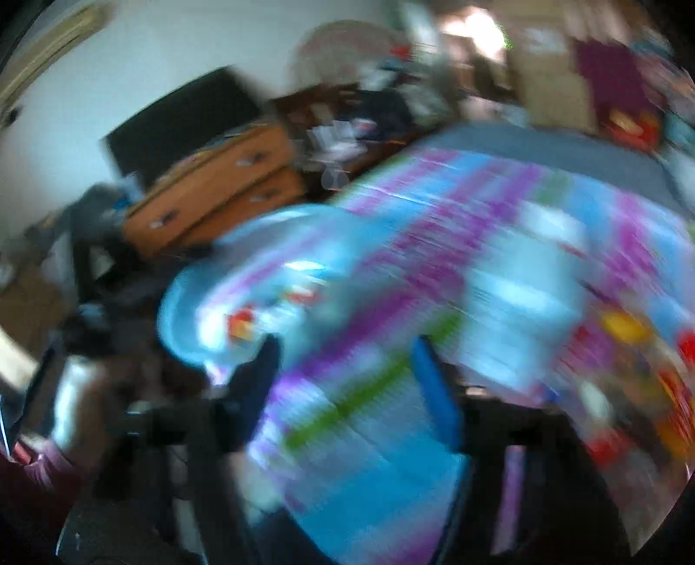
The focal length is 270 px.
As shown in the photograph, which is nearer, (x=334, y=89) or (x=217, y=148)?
(x=217, y=148)

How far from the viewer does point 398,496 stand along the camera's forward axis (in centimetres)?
19.5

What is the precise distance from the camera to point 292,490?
23.1 cm

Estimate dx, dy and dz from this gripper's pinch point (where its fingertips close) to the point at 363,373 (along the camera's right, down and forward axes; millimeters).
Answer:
(26, 87, 194)

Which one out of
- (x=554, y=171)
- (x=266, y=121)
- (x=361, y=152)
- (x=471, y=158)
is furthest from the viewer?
(x=361, y=152)

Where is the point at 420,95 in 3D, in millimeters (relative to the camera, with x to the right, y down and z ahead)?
(579, -1346, 1591)

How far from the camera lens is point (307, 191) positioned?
4.626 ft

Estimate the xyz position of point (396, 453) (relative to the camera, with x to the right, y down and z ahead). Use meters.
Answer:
(0.057, 0.187, 0.233)

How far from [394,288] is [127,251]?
113.7 centimetres

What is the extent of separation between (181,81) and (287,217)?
140.4 cm

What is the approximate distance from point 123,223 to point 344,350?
98.7 cm

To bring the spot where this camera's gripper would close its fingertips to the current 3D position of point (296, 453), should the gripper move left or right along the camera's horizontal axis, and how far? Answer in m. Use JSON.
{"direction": "left", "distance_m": 0.057}

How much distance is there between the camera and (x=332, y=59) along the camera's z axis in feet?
4.814

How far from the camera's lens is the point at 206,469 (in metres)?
0.046

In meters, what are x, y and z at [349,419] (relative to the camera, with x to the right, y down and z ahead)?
(0.008, 0.167, 0.281)

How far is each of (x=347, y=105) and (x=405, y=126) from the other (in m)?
0.475

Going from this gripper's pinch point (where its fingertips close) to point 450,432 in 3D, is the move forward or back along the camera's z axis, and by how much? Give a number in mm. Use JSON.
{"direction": "back", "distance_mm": 61}

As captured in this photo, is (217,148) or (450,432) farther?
(217,148)

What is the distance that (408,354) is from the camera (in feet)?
1.066

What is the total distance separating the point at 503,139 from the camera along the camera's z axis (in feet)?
2.507

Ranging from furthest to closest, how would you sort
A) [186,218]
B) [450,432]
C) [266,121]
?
[266,121] > [186,218] > [450,432]

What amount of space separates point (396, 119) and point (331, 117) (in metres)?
0.442

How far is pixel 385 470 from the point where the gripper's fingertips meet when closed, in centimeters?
19.4

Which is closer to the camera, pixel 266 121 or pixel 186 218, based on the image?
pixel 186 218

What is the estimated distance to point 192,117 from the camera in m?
1.042

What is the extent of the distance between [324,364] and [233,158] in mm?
946

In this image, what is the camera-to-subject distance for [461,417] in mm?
67
